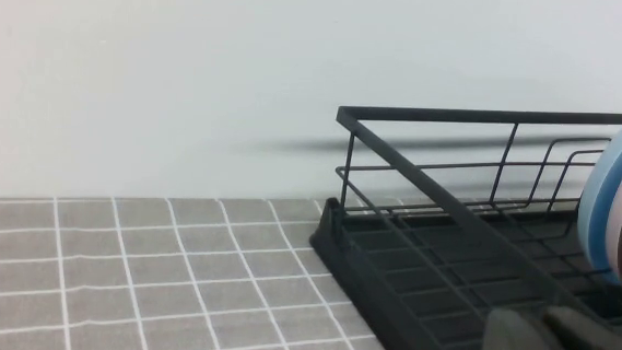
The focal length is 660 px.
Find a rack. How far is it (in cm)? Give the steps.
Location: (425, 267)
Opposite edges: (333, 275), (609, 275)
Size in pixels = 609 - 333 = 276 px
Real size ~ 22.8 cm
Distance from the camera = focal length * real size / size in pixels = 660 * 22.8 / 276 = 54.5 cm
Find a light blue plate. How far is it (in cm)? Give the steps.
Location: (612, 166)
Opposite edges: (589, 260), (614, 137)
Size in pixels = sqrt((614 - 589)**2 + (260 - 137)**2) = 126 px
Real size ~ 10.2 cm
Distance from the camera = focal length * real size / size in pixels = 660 * 10.2 / 126 = 53.4 cm
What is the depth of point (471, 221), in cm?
42.1
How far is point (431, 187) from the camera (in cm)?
45.4
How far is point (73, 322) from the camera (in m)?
0.444
